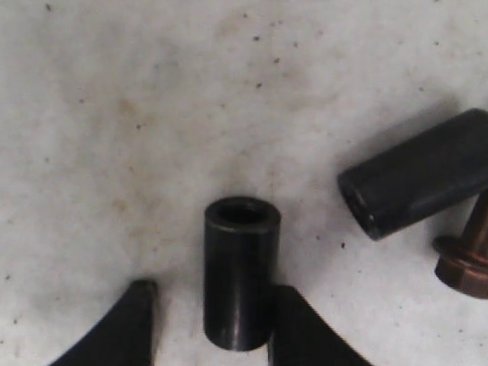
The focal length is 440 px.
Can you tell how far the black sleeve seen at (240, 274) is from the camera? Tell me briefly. Roughly 9.7 centimetres.
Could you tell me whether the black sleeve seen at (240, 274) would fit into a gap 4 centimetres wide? yep
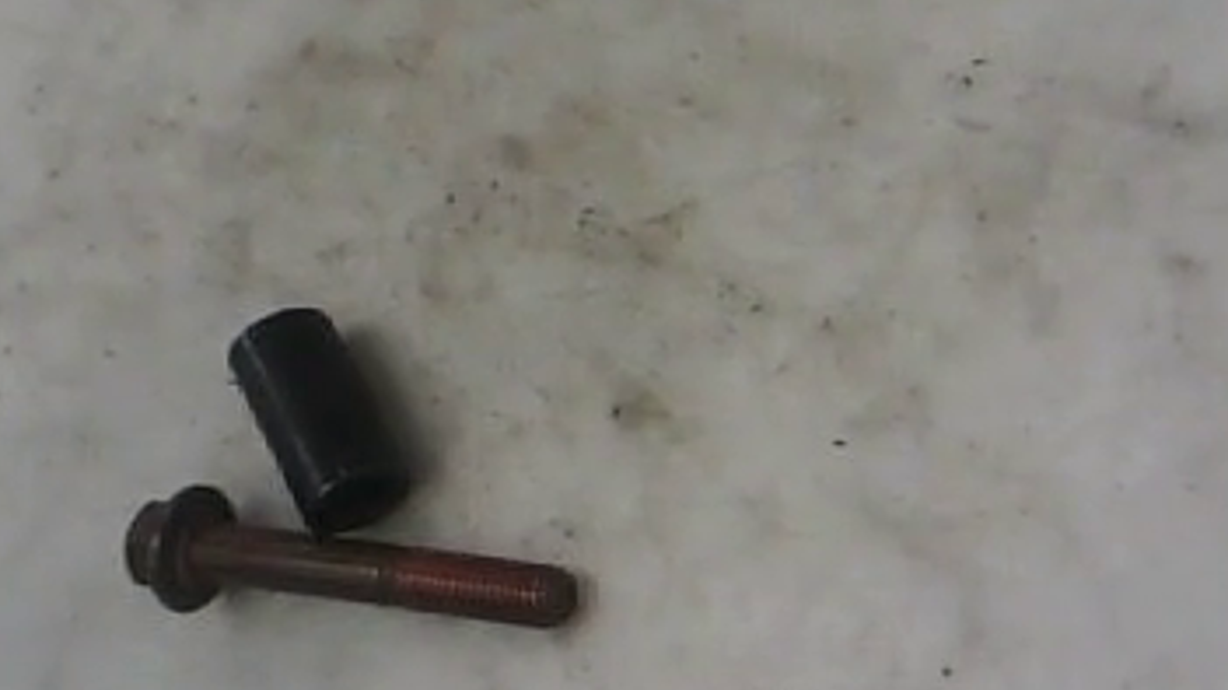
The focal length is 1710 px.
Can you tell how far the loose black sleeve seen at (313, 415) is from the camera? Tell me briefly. Roughly 27.1 centimetres.
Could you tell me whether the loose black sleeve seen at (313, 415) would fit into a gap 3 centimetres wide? yep
